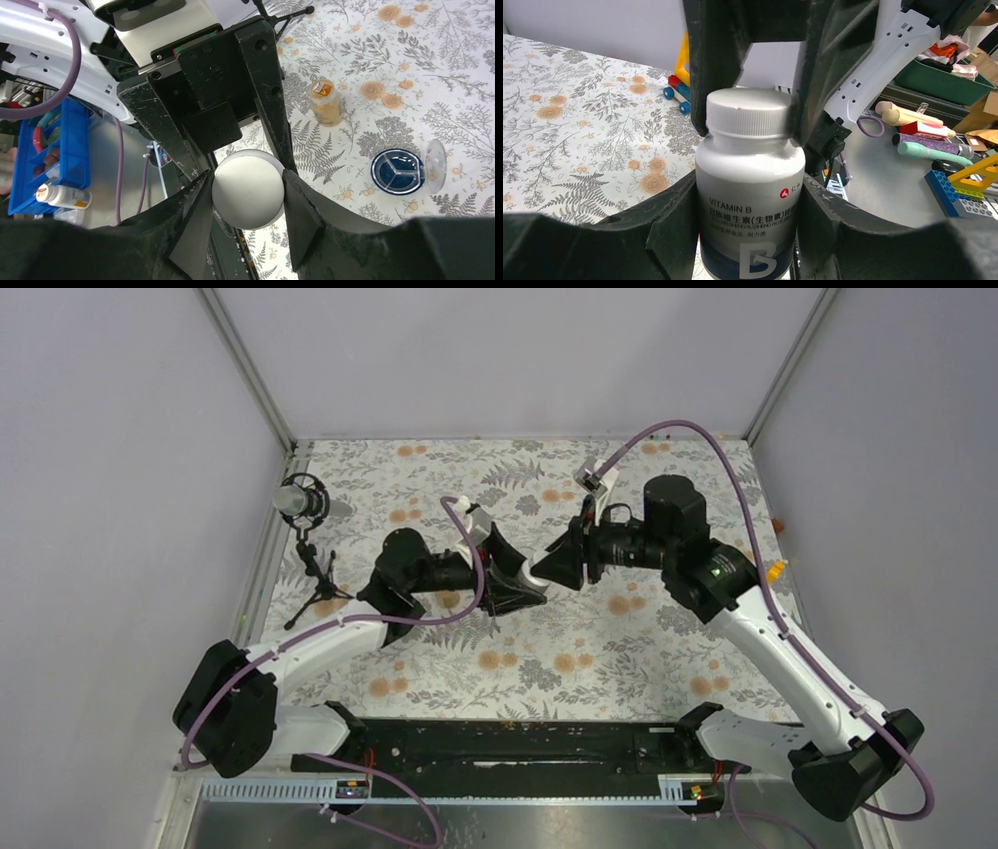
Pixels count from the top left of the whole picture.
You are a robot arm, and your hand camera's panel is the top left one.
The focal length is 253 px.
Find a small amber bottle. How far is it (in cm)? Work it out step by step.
Location: (325, 101)
Edges: (311, 107), (341, 98)
Size in the image = sqrt((341 - 311)**2 + (107 - 98)**2) = 31 px
Actual size ~ 4.9 cm
Depth = focal length * actual size / size in the image = 253 * 4.9 / 31 = 40.0 cm
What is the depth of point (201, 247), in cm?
10.6
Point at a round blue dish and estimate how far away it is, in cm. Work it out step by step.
Location: (399, 171)
Edges: (398, 149), (398, 195)
Size in the image = 195 - 149 = 46 px
Actual size ~ 7.2 cm
Depth = focal length * actual size / size in the image = 253 * 7.2 / 46 = 39.6 cm
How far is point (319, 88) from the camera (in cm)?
40.1
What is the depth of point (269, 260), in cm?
42.9
